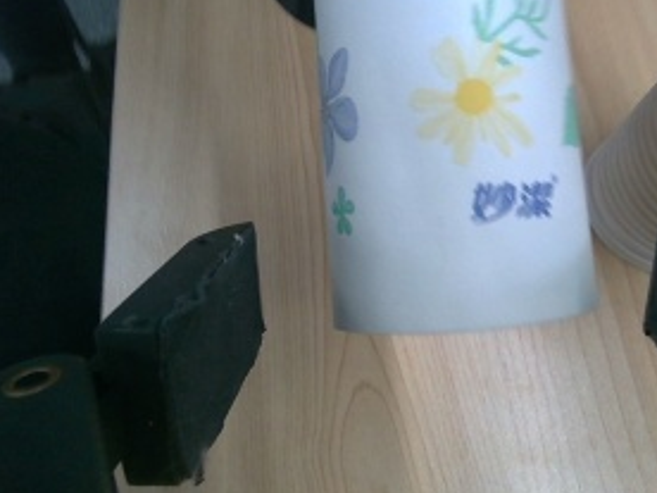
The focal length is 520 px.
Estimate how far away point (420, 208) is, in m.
0.086
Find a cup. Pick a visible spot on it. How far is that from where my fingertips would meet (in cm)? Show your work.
Where the fingertips would meet: pixel (449, 251), depth ~ 11.2 cm
Cup: pixel (453, 151), depth ~ 8.4 cm
Ahead = object depth - fingertip depth = 8.4 - 11.2 = -2.8 cm
Right of the fingertips ~ -0.2 cm
Down from the fingertips ~ -1.8 cm
Distance = sqrt(ahead**2 + right**2 + down**2) = sqrt((-2.8)**2 + (-0.2)**2 + (-1.8)**2) = 3.3 cm
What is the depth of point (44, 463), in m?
0.050
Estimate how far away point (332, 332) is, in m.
0.210
